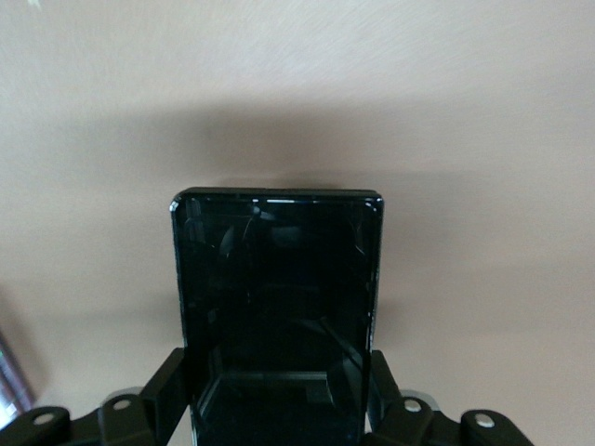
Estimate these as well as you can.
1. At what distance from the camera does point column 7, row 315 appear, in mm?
Estimated at 185 millimeters.
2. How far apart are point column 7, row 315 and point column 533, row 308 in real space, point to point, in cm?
About 26.9 centimeters.
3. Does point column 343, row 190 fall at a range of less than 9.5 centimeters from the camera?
No.
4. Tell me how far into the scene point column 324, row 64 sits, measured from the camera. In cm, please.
14.0 centimeters from the camera.
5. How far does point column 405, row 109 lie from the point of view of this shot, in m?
Depth: 0.146 meters.
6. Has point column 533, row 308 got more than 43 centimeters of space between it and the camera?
No.
